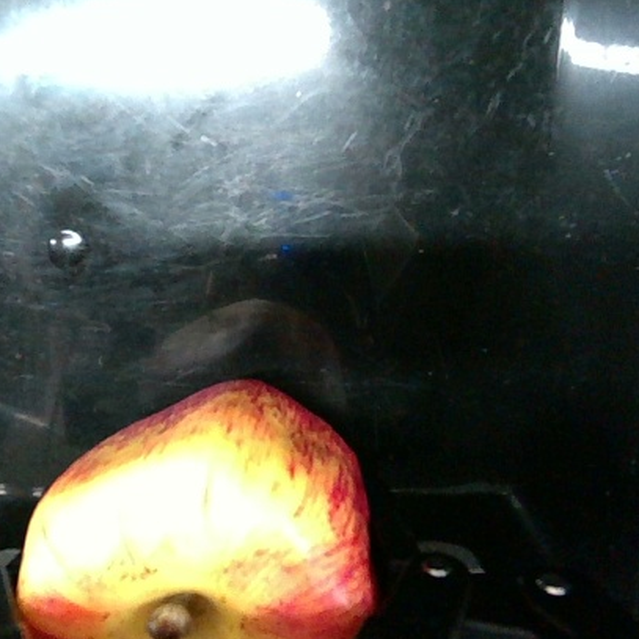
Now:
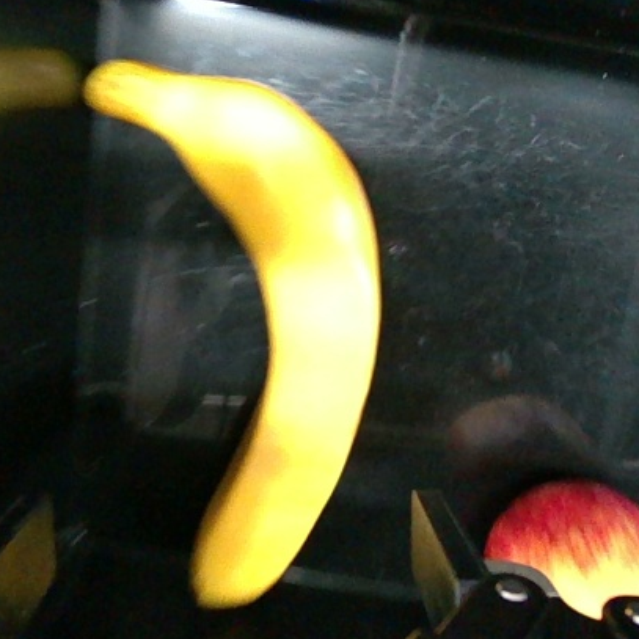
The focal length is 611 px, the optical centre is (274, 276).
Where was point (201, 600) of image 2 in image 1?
out of view
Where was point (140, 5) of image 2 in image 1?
out of view
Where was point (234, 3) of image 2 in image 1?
out of view
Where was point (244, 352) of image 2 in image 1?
out of view
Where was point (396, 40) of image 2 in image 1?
out of view
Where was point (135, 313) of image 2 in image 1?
out of view
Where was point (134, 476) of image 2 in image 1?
out of view
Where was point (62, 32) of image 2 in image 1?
out of view
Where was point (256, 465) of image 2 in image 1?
out of view
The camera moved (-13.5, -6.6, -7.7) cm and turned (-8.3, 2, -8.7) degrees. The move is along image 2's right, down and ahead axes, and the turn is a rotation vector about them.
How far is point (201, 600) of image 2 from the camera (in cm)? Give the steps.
Same point in image 1: out of view, so can't triangulate
Depth: about 23.6 cm
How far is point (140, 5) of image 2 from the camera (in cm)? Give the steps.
Same point in image 1: out of view, so can't triangulate
Depth: about 18.7 cm
